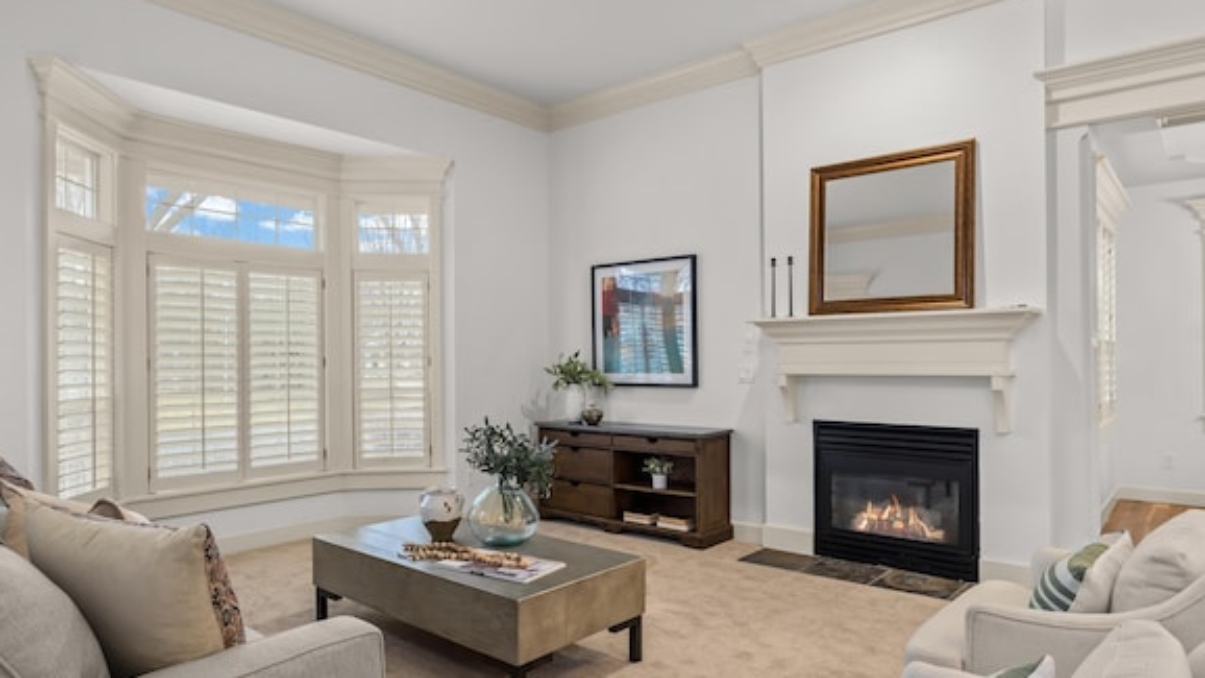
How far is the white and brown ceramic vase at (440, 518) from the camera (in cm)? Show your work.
Edges: (441, 488), (441, 543)
Real size ≈ 23.1 cm
Size in pixels = 543 - 488 = 55 px
Focal length ≈ 780 px
Distance = focal length × real size / size in pixels = 780 × 23.1 / 55 = 327.6 cm
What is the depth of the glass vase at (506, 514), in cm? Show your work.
Edges: (464, 517), (539, 517)
Real size ≈ 30.8 cm
Size in pixels = 539 - 464 = 75 px
Distance = focal length × real size / size in pixels = 780 × 30.8 / 75 = 320.3 cm
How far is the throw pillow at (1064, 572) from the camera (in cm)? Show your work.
Edges: (1096, 540), (1051, 611)
Real size ≈ 21.7 cm
Size in pixels = √((1096 - 1051)² + (611 - 540)²) = 84 px
Distance = focal length × real size / size in pixels = 780 × 21.7 / 84 = 201.5 cm
